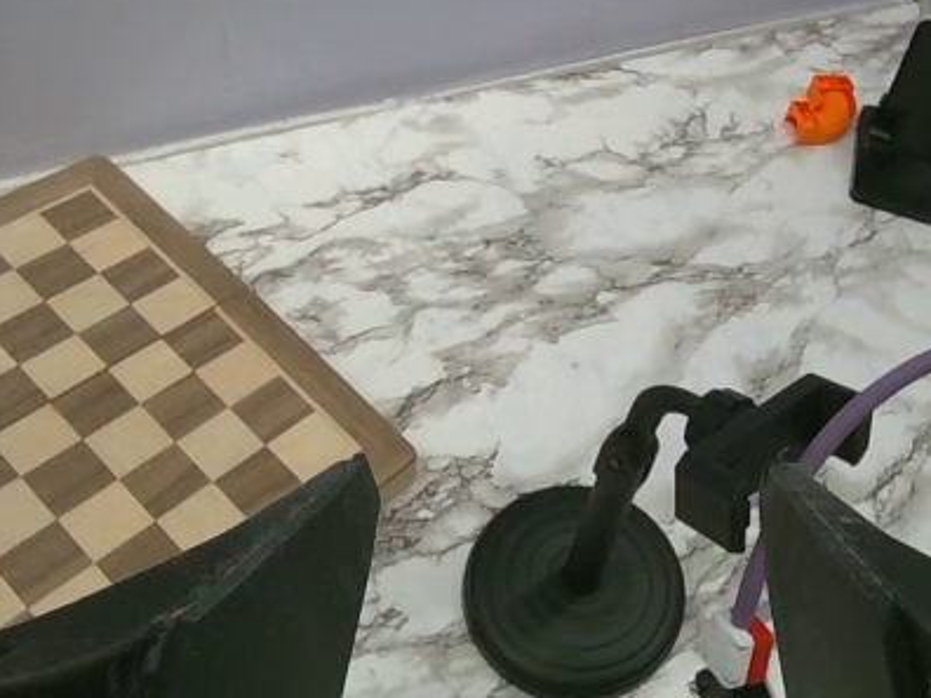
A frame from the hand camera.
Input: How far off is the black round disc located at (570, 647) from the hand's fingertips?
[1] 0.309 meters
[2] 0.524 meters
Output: 1
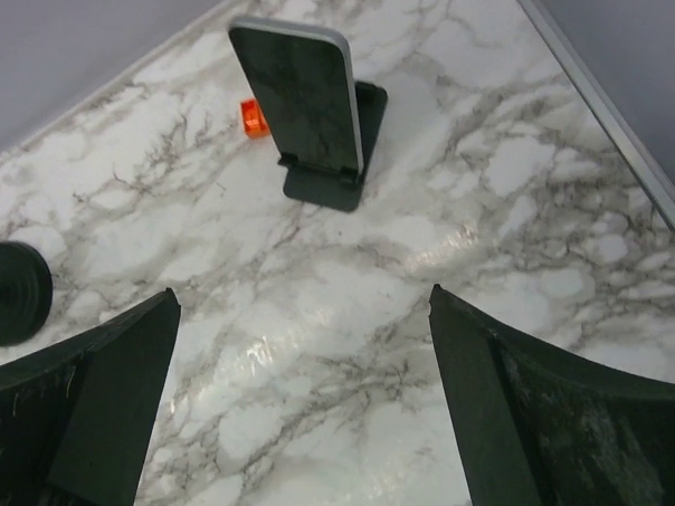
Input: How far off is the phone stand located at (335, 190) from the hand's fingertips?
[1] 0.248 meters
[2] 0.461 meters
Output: 1
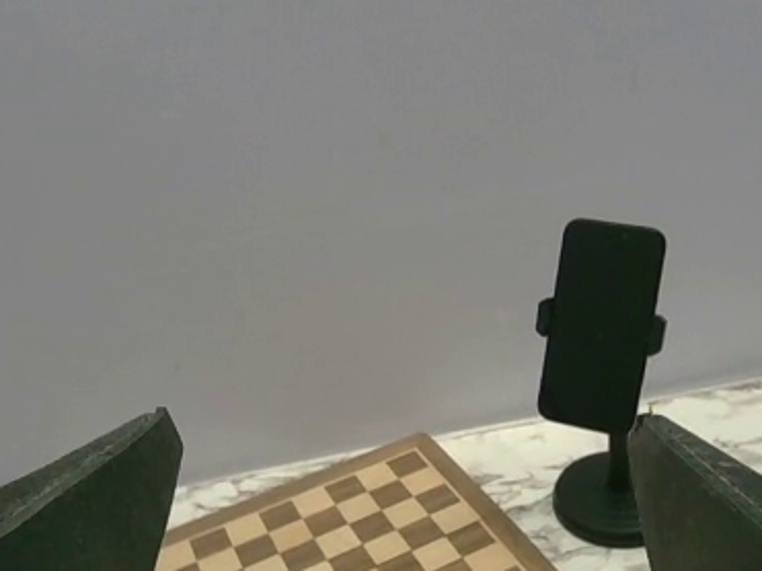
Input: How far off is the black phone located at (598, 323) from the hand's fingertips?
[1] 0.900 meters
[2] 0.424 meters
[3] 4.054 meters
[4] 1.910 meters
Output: 2
